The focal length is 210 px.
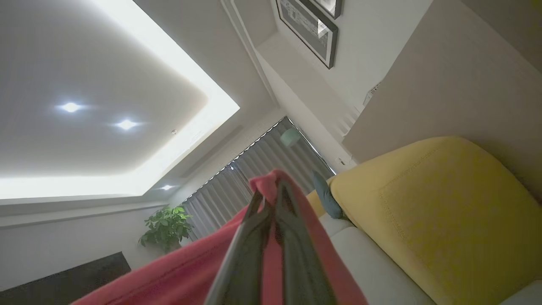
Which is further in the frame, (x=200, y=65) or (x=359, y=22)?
(x=200, y=65)

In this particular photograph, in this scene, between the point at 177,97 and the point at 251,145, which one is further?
the point at 251,145

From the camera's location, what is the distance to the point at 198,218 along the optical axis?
418.6 centimetres

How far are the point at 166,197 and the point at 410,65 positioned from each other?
179.80 inches

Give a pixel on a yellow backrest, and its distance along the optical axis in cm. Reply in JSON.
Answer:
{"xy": [431, 203], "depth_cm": 46.5}

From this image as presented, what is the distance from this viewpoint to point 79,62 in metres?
1.460

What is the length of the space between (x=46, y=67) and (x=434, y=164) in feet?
7.295

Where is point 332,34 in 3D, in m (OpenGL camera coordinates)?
(0.356, 0.782, -1.196)

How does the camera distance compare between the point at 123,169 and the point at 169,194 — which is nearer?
the point at 123,169

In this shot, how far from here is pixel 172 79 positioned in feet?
6.934

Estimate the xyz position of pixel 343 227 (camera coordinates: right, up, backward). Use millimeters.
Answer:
(577, -461, -1664)

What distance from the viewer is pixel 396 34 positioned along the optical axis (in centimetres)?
83.6

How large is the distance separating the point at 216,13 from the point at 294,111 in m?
1.376

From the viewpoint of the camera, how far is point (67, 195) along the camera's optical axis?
2.385m

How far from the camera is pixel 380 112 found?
2.794ft

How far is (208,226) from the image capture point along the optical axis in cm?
412.0

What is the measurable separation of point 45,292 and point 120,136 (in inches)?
64.40

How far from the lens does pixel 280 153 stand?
3.947 meters
